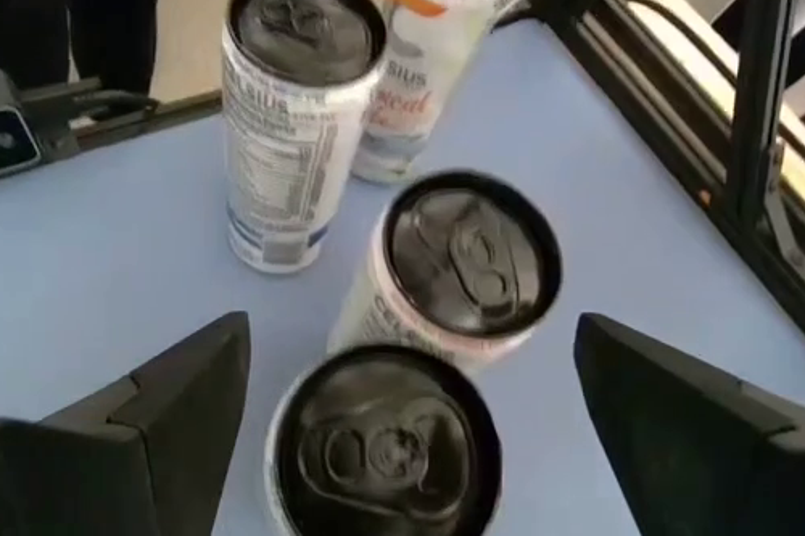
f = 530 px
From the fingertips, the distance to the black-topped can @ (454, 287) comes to 40 millimetres.
